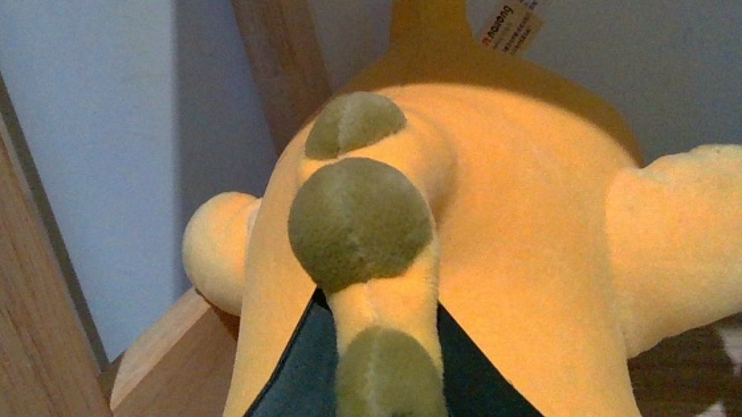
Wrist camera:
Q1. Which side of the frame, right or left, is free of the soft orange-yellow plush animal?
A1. left

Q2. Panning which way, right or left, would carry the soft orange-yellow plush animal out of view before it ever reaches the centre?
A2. left

